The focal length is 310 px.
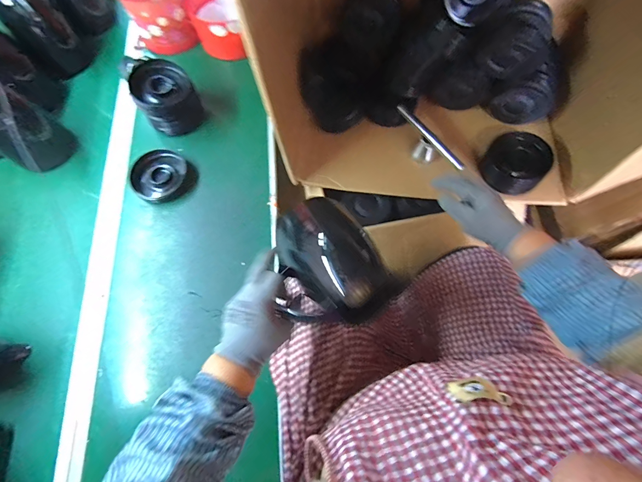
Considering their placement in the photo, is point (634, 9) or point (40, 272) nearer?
point (634, 9)

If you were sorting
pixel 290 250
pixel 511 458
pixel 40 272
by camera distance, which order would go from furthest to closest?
pixel 40 272 → pixel 290 250 → pixel 511 458

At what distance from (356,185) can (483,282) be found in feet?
1.17

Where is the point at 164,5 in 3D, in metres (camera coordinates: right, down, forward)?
(-0.370, -0.555, 0.729)

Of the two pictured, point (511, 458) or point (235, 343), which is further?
point (235, 343)

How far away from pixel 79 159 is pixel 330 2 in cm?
67.1

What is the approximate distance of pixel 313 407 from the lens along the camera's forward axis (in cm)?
46.3

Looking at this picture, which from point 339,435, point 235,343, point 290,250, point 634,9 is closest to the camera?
point 339,435

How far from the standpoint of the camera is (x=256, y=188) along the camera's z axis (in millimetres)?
679

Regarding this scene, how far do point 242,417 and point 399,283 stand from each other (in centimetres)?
24.0

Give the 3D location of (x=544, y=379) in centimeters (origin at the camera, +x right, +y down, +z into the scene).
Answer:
(21.1, 13.1, 29.3)

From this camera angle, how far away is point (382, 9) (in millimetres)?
616

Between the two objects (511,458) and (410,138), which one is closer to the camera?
(511,458)

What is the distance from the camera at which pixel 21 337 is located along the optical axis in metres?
0.58

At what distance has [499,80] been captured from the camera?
25.73 inches

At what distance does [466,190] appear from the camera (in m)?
0.48

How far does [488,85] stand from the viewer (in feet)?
2.20

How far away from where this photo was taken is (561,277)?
400 mm

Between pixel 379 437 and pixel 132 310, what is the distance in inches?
20.62

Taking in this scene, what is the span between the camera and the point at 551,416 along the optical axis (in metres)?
0.26

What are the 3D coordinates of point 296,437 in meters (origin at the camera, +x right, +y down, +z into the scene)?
(-0.036, 0.294, 0.462)

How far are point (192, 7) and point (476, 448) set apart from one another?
0.98 metres

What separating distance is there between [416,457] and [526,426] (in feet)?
0.30
